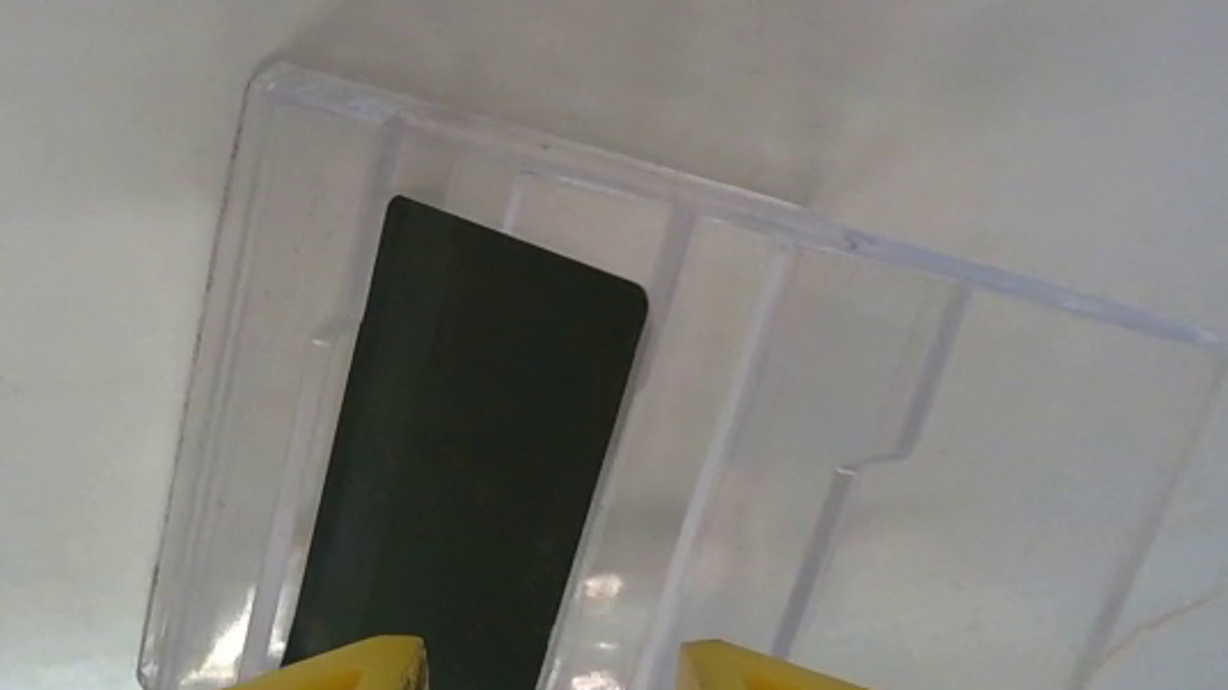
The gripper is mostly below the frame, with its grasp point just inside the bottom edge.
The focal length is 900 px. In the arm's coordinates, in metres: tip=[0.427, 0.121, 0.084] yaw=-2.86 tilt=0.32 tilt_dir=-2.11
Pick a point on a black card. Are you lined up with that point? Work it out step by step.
Black card: at (496, 345)
Going straight down, the gripper lands at: (521, 603)
Gap right in the picture ≈ 0.000 m
Gap up in the picture ≈ 0.028 m
Picture right, in the arm's axes = (cos(yaw), sin(yaw)) = (cos(-2.86), sin(-2.86)) = (-0.961, -0.278)
Picture up, in the arm's axes = (-sin(yaw), cos(yaw)) = (0.278, -0.961)
Move = gap right * picture right + gap up * picture up = 0.000 * (-0.961, -0.278) + 0.028 * (0.278, -0.961) = (0.008, -0.027) m
Target = tip + move = (0.427, 0.121) + (0.008, -0.027) = (0.435, 0.094) m
Length of the move = sqrt(0.008^2 + (-0.027)^2) = 0.028 m
Lined up (within 0.02 m)? 0.028 >= 0.02, so no
